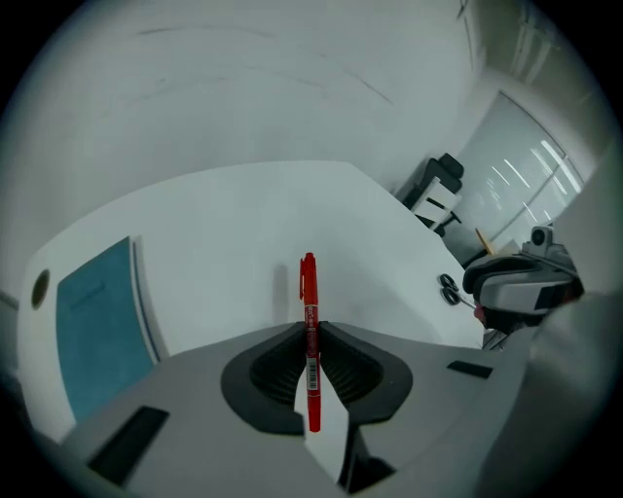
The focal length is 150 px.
The spot at pixel (360,349) or the spot at pixel (377,169): which one is nearer the camera?
Answer:
spot at pixel (360,349)
need distance the spot at pixel (400,229) to the spot at pixel (230,233)
In centimeters, please. Leave out the unit.
Answer:
31.7
Point to the red pen, then give the depth in centimeters. Don't guess: give "can't see it" if it isn't shown.
Answer:
(308,287), 12.6cm
